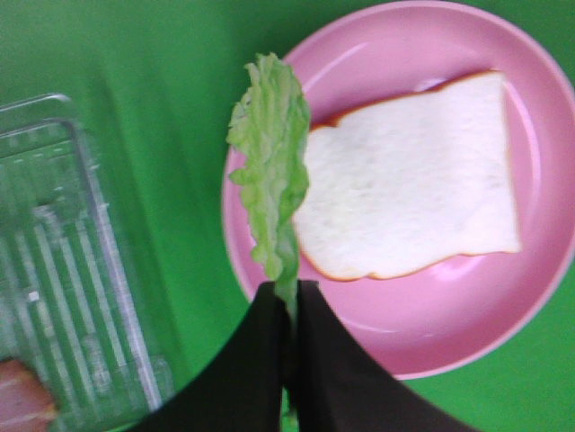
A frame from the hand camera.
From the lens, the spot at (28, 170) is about twenty-five centimetres away.
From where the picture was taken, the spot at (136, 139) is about twenty-six centimetres away.
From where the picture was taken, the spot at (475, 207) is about twenty-five centimetres away.
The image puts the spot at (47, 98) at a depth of twenty-five centimetres.
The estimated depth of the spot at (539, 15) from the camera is twenty-seven centimetres.
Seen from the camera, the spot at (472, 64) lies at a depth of twenty-five centimetres.
